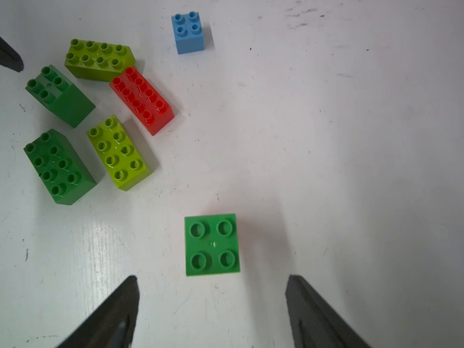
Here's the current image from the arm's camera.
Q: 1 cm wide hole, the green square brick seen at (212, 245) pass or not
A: No
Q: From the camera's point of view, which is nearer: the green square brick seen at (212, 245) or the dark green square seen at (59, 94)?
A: The green square brick
